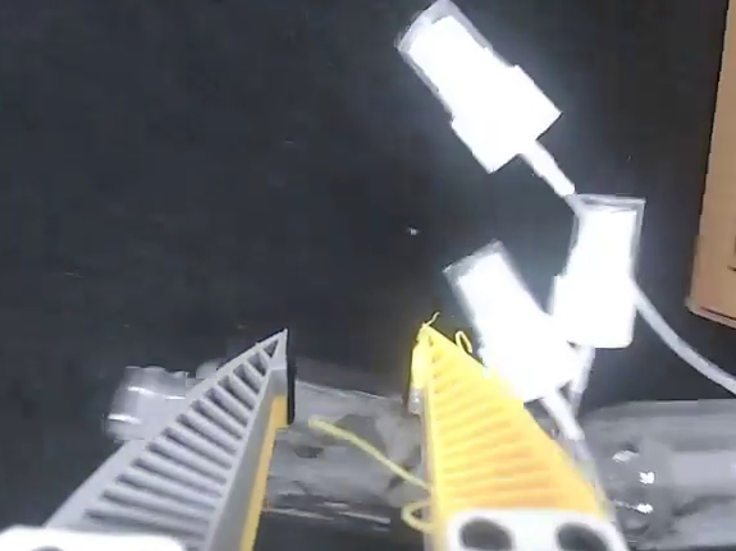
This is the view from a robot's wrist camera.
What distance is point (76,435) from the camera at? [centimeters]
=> 16.4 cm
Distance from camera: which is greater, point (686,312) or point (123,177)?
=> point (686,312)
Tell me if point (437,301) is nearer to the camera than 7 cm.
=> nope
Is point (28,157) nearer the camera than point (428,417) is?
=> nope
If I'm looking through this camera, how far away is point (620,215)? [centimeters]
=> 16.9 cm
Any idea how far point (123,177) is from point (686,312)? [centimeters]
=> 17.1 cm
